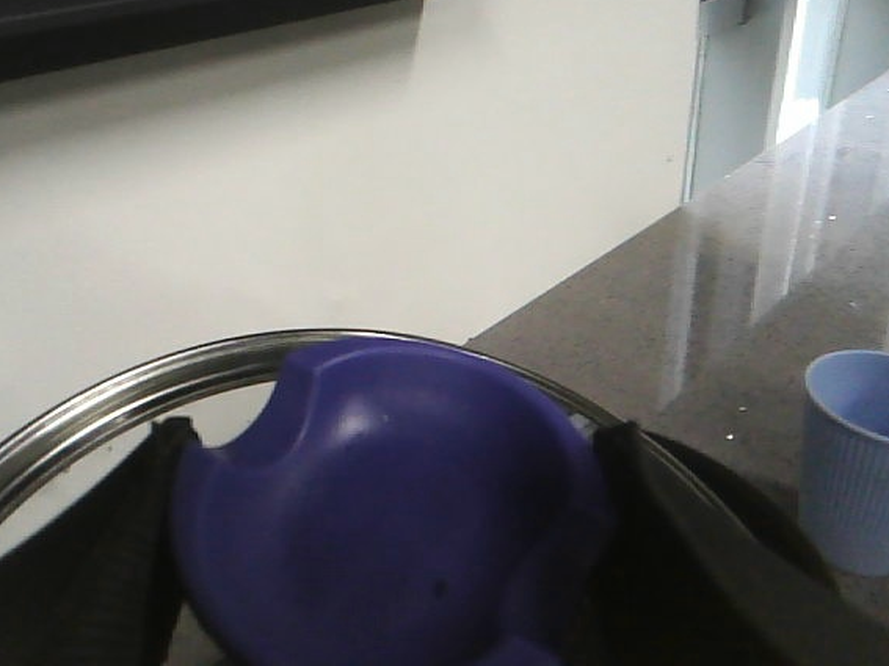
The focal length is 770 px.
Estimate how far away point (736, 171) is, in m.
0.942
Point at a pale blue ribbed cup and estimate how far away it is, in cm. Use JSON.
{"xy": [849, 481], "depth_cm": 40.3}
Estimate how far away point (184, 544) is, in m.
0.094
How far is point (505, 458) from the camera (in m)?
0.117
